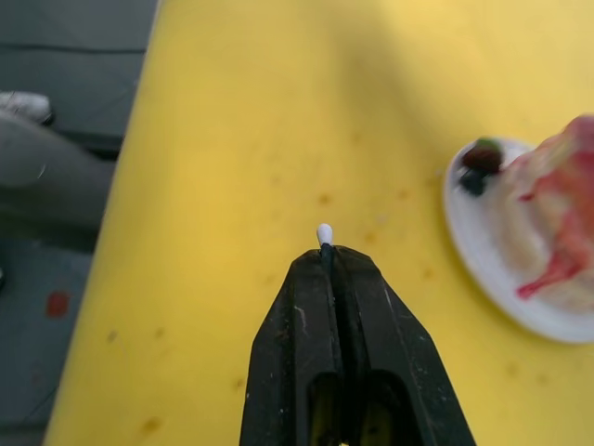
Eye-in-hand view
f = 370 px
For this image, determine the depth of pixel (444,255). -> From the viewpoint of this photo, pixel (444,255) is 18.9 cm away.
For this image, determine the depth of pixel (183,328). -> From the viewpoint of this photo, pixel (183,328) is 13.8 cm away.
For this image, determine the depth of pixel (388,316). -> From the viewpoint of this photo, pixel (388,316) is 6.8 cm away.
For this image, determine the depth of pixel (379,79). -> From the viewpoint of this photo, pixel (379,79) is 23.1 cm away.
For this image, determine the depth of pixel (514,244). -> From the viewpoint of this photo, pixel (514,244) is 17.4 cm away.
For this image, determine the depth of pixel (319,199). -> From the viewpoint of this photo, pixel (319,199) is 18.0 cm away.
